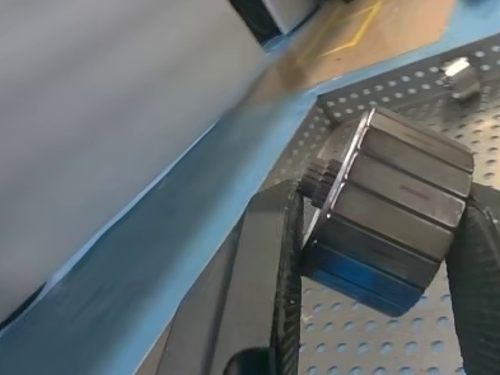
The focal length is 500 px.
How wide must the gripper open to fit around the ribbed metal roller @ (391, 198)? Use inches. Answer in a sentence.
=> In reality, the ribbed metal roller @ (391, 198) is 1 in wide.
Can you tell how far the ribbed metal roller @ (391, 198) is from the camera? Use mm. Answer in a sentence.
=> The ribbed metal roller @ (391, 198) is at a depth of 84 mm.
